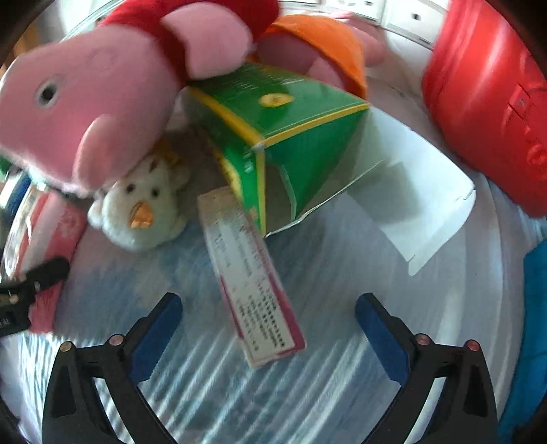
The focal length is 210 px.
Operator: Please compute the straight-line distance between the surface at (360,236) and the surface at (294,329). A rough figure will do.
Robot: Roughly 7cm.
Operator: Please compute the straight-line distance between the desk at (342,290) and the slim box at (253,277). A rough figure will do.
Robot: Roughly 5cm.
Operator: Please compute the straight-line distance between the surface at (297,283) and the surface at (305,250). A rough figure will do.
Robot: Roughly 2cm.
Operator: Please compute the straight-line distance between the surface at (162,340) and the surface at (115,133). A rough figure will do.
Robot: Roughly 10cm.
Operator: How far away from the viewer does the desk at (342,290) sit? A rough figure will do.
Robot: Approximately 11cm.
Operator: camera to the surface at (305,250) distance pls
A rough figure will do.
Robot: Approximately 12cm.
